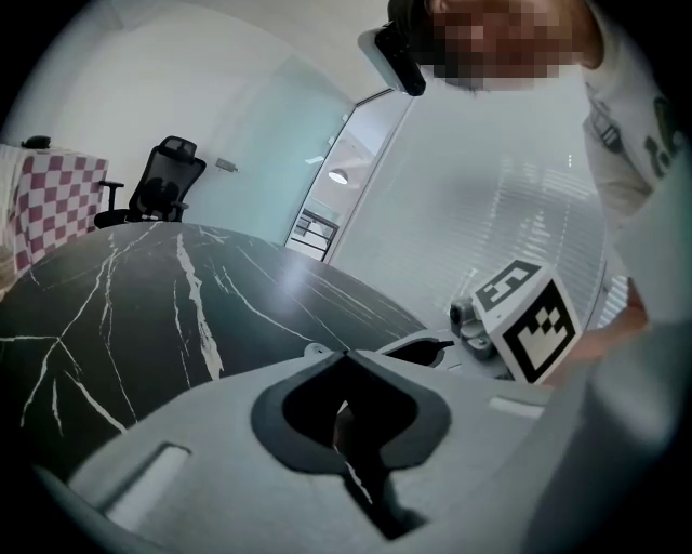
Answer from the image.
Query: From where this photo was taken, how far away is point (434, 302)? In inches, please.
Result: 22.6 in.
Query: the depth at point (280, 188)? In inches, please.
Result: 59.7 in.
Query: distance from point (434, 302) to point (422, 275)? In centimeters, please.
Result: 11.9 cm.
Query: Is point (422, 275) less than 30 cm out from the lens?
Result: No.
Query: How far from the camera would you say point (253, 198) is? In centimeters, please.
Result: 140.5 cm.
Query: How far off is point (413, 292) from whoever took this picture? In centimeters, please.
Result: 64.0 cm.
